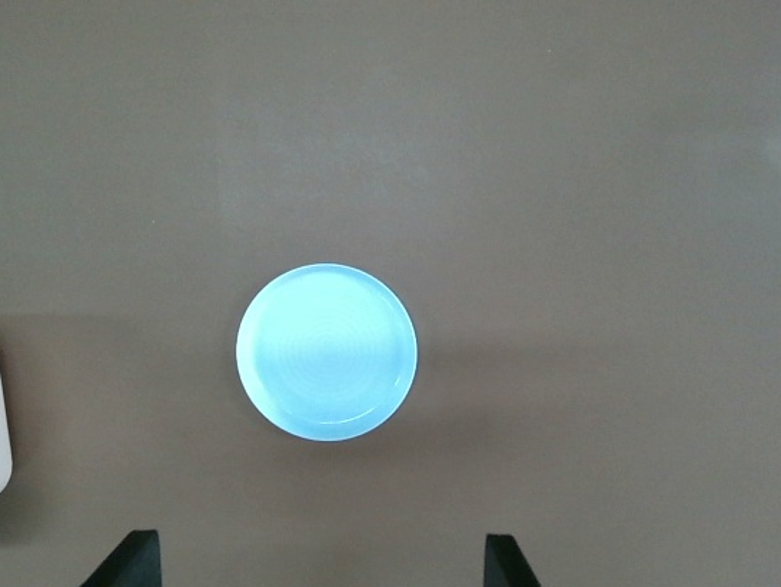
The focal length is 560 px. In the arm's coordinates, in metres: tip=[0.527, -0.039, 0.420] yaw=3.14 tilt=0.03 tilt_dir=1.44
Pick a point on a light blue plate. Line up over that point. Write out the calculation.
Light blue plate: pixel (326, 347)
Spot straight below the gripper: (351, 343)
Offset right in the image ≈ -0.026 m
Offset up in the image ≈ -0.003 m
Image right, in the arm's axes = (cos(yaw), sin(yaw)) = (cos(3.14), sin(3.14)) = (-1.000, 0.002)
Image up, in the arm's axes = (-sin(yaw), cos(yaw)) = (-0.002, -1.000)
Move = offset right · image right + offset up · image up = -0.026 · (-1.000, 0.002) + (-0.003) · (-0.002, -1.000) = (0.026, 0.003) m
Target = tip + move = (0.527, -0.039) + (0.026, 0.003) = (0.553, -0.036) m
Length of the move = √(0.026² + 0.003²) = 0.026 m
Already lined up (within 0.02 m)? 0.026 ≥ 0.02, so no
